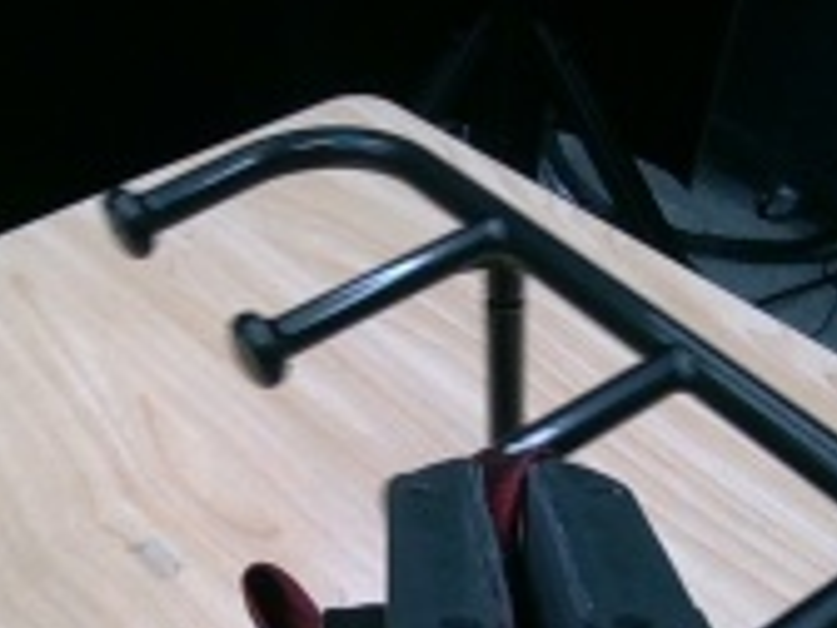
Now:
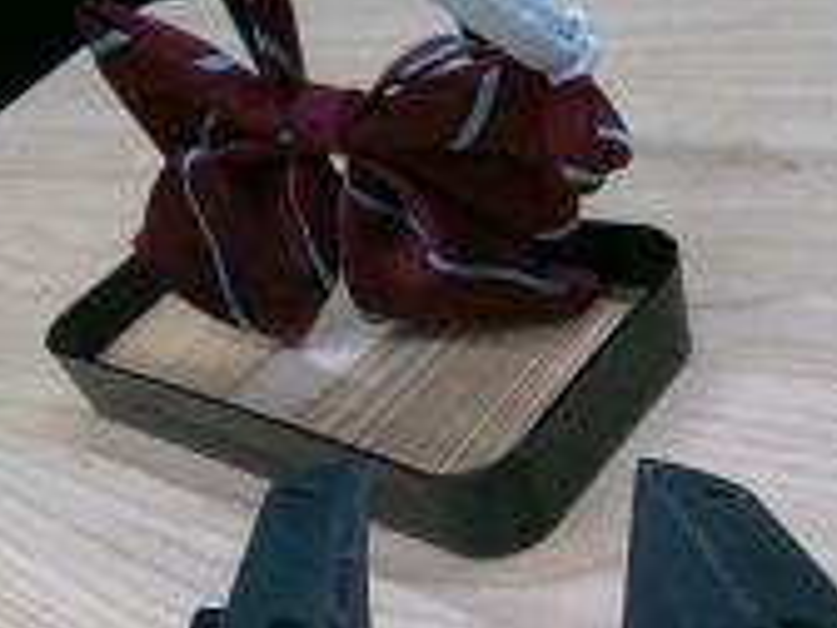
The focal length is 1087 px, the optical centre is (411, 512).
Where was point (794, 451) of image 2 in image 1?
out of view
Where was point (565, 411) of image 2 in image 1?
out of view
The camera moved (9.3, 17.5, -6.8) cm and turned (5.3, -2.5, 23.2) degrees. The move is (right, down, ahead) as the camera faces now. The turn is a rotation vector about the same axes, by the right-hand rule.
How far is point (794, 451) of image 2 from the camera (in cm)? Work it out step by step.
Match in image 1: out of view, so can't triangulate
Estimated depth ≈ 25.6 cm
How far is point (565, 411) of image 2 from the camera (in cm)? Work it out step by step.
Match in image 1: out of view, so can't triangulate
Estimated depth ≈ 25.2 cm
